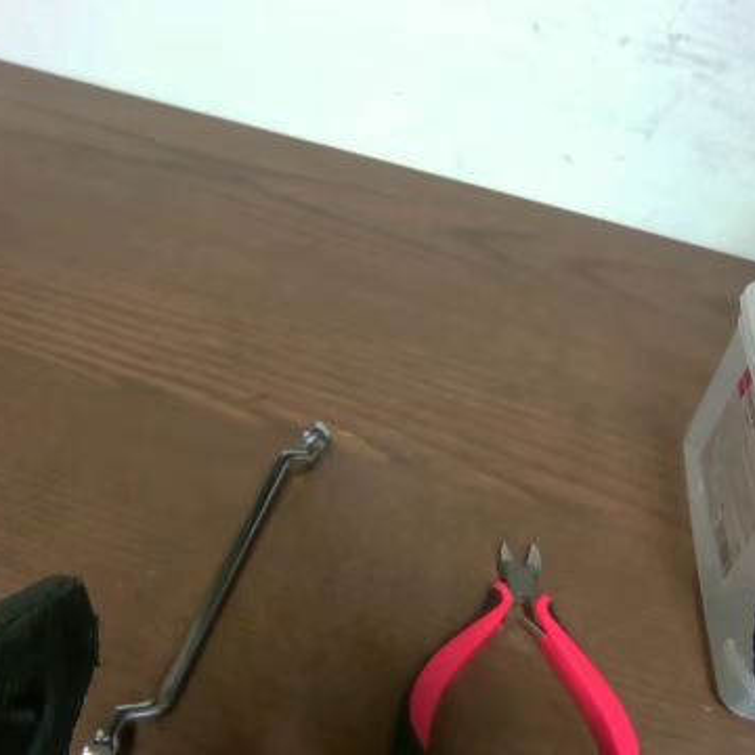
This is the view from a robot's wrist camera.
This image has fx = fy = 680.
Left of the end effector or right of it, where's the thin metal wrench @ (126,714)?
left
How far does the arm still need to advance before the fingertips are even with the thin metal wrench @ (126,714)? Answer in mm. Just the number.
79
